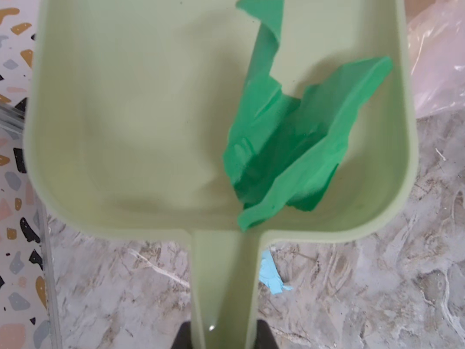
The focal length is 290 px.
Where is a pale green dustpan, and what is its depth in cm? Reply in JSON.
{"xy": [153, 88], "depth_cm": 11.2}
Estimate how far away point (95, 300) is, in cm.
47.5
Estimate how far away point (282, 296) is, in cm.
39.2
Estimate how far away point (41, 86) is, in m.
0.092
